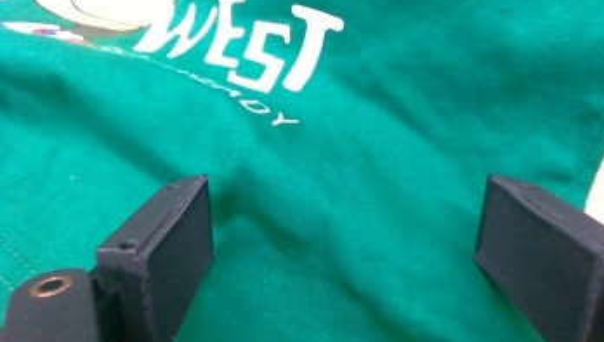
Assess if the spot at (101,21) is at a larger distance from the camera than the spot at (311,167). yep
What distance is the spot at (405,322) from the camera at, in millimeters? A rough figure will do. 93 mm
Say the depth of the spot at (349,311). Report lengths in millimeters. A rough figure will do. 97 mm
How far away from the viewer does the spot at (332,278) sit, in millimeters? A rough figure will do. 100 mm
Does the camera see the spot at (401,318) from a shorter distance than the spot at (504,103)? yep
